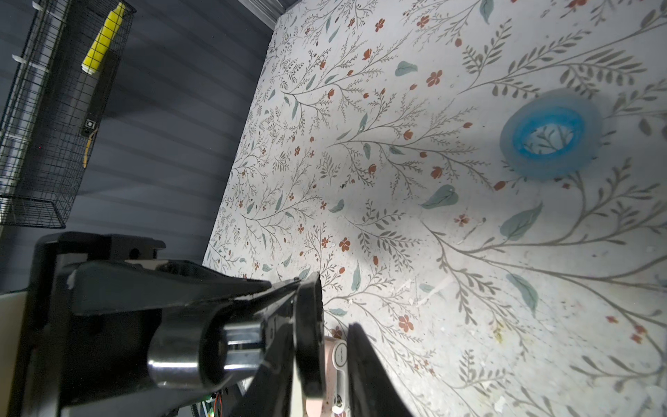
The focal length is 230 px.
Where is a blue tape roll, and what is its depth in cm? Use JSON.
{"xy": [561, 110], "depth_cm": 15.8}
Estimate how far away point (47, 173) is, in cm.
45.9
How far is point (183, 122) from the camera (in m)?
0.59
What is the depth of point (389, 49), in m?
0.31
